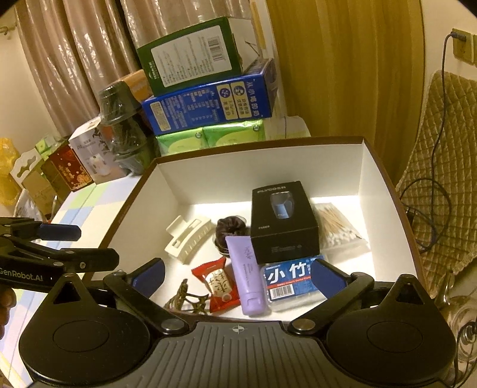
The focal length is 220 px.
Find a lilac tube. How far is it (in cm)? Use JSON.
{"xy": [247, 276], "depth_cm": 26.3}
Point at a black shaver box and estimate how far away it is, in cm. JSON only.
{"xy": [283, 228], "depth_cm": 24.9}
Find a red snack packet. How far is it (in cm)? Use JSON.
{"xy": [224, 291], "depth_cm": 26.5}
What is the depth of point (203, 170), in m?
0.360
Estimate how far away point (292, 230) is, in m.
0.243
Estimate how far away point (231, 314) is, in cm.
25.9
